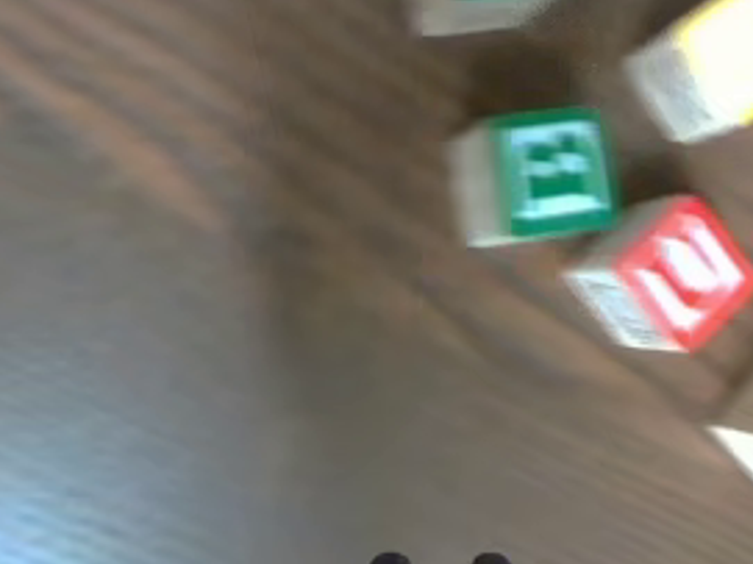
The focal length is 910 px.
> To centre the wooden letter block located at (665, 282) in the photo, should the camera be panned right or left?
right
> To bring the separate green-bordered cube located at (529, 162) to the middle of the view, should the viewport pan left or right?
right
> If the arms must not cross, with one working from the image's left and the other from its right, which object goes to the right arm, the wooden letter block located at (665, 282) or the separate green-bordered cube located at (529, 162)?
the wooden letter block
